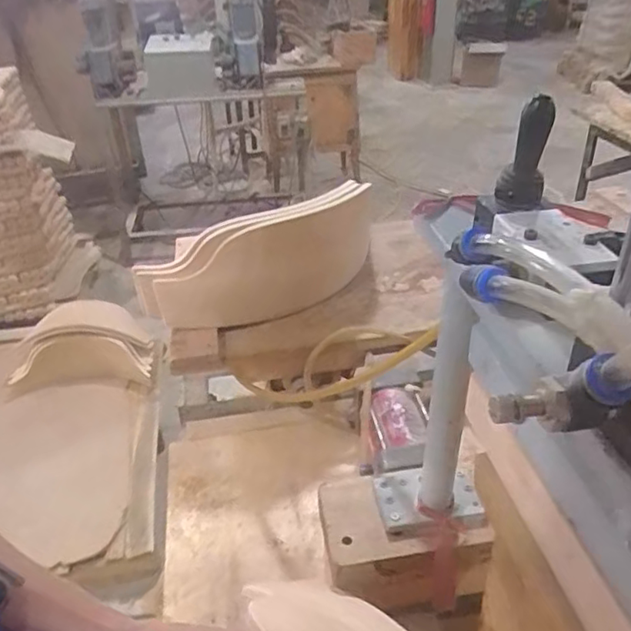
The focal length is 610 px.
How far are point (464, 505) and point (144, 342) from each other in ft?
5.978

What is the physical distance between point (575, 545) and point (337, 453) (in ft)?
1.994

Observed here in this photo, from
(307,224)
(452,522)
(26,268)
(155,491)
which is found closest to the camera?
(452,522)

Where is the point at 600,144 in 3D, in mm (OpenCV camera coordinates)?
(969, -582, 2069)

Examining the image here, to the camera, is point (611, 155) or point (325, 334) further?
point (611, 155)

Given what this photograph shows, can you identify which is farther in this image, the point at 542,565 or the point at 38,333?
the point at 38,333

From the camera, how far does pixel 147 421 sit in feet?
6.921

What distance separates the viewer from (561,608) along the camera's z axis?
324 millimetres

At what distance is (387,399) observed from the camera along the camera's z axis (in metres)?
0.851

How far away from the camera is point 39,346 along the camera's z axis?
2.263 meters

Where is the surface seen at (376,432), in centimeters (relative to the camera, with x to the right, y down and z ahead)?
(8.0, 15.4, 80.0)

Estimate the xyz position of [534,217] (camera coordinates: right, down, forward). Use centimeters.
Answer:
(12.6, -5.6, 34.9)

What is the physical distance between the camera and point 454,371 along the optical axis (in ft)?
1.583

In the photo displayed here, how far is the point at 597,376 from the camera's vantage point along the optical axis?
8.04 inches

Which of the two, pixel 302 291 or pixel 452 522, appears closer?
pixel 452 522

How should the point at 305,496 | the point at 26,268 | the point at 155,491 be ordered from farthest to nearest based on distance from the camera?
the point at 26,268, the point at 155,491, the point at 305,496

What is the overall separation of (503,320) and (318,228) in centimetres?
67.4

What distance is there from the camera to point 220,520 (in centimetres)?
82.7

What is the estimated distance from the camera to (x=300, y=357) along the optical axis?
0.891 metres

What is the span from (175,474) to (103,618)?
53.5 cm

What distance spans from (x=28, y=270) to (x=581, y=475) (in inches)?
104.57

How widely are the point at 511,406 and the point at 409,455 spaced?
550mm

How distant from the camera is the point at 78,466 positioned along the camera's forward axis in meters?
2.131
